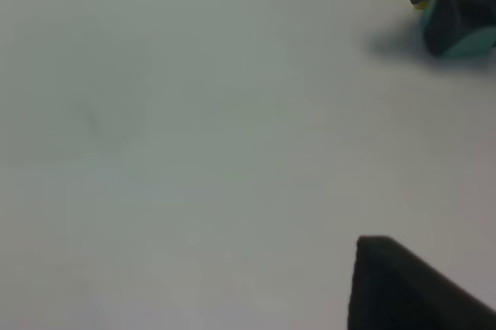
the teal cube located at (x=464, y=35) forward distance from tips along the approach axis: 31.5 centimetres.
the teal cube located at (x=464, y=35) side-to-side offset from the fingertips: Right 20.2 centimetres.
